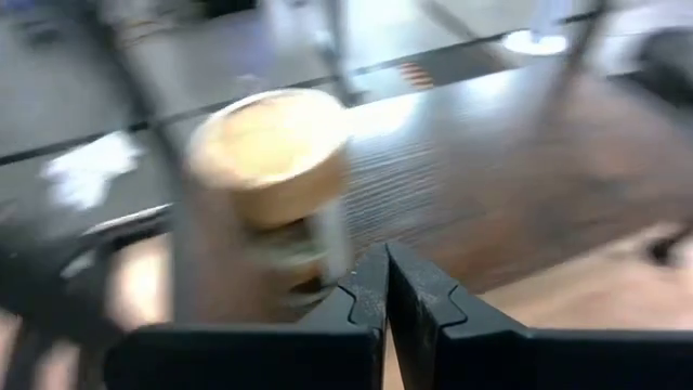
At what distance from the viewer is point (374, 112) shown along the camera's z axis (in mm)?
329

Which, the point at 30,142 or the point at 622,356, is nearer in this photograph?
the point at 622,356

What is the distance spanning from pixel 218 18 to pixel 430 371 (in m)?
3.123

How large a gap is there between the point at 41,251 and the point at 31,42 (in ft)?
10.207

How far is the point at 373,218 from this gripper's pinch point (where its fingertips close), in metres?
0.143

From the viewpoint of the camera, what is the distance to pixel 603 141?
28.9 centimetres

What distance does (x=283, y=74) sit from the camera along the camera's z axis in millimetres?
2099

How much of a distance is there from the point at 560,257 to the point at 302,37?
8.102 ft

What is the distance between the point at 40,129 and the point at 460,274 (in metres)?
2.379

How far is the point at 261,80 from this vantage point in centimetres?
207.0

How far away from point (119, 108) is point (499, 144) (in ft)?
6.904

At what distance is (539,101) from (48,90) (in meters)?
2.691

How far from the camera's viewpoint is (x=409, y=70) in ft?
6.650

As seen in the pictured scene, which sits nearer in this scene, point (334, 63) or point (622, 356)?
point (622, 356)

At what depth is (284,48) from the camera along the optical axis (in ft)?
7.561

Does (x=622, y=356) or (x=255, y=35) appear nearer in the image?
(x=622, y=356)

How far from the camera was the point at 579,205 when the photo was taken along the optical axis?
9.87 inches

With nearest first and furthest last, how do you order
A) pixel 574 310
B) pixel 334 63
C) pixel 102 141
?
pixel 574 310, pixel 102 141, pixel 334 63

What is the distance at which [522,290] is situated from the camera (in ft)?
1.072

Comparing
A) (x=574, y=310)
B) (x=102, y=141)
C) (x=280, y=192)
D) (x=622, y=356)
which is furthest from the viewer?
(x=102, y=141)

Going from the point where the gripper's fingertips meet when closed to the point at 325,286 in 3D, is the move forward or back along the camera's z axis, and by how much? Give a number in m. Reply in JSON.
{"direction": "forward", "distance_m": 0.111}

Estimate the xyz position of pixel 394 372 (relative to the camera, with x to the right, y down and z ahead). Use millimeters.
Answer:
(38, 143, 288)

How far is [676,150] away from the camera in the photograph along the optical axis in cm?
27.8

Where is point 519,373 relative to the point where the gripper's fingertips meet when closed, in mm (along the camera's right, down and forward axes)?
(7, -1, -74)

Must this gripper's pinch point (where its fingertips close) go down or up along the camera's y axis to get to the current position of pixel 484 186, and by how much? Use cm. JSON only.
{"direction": "up", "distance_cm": 2.8}

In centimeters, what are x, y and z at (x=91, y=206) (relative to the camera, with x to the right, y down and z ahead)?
(-110.4, 3.6, 149.3)

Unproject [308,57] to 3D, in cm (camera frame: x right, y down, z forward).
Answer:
(-25.5, -88.1, 220.2)
